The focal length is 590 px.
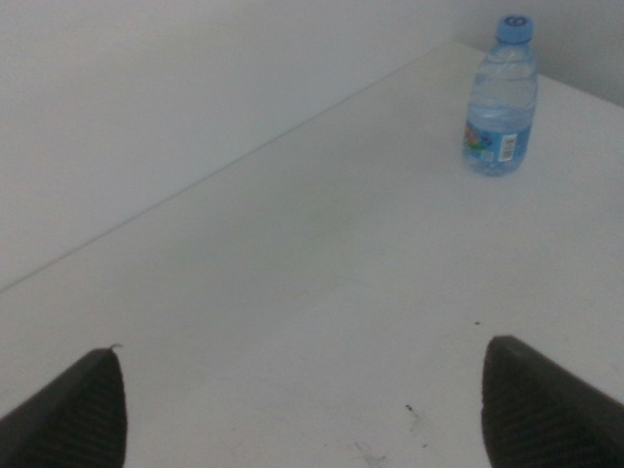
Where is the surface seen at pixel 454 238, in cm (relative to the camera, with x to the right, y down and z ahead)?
(13.7, 0.4, 57.4)

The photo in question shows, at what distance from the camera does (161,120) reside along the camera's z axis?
0.594m

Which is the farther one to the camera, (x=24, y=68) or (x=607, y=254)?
(x=607, y=254)

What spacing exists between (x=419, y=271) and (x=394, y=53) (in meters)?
0.345

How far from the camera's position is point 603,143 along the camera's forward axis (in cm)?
64.6

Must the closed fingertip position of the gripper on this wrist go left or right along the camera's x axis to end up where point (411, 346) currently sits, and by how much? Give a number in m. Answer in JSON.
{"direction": "right", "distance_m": 0.083}

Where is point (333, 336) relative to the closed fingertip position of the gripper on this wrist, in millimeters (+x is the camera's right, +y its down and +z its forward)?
(19, 59, 391)

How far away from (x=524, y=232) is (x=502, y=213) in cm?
3.0

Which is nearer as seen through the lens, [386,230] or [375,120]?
[386,230]

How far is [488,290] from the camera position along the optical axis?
1.727ft

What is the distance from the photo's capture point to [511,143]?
591mm

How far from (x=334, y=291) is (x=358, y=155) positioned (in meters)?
0.199

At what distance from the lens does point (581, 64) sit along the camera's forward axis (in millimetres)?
862

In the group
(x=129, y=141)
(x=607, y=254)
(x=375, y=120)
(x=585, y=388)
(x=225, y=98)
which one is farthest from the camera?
(x=375, y=120)

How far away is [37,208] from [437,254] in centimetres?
38.5

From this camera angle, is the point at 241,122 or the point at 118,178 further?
the point at 241,122

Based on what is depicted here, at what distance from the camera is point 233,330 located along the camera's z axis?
523mm

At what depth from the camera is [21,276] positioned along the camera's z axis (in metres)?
0.588

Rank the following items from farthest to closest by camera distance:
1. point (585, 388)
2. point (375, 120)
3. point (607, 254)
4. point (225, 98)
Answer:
1. point (375, 120)
2. point (225, 98)
3. point (607, 254)
4. point (585, 388)

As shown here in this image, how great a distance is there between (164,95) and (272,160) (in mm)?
156

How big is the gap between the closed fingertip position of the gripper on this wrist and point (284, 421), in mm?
359

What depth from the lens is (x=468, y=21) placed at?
32.70 inches

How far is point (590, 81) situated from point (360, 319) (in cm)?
57.6

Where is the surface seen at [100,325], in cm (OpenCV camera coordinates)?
(-19.7, 8.5, 54.2)

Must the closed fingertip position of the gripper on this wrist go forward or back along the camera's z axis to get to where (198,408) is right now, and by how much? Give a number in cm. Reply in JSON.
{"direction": "forward", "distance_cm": 35.4}

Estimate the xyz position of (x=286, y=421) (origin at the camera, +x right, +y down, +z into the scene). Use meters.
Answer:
(-0.020, 0.146, 0.458)

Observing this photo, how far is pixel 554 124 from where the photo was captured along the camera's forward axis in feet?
2.225
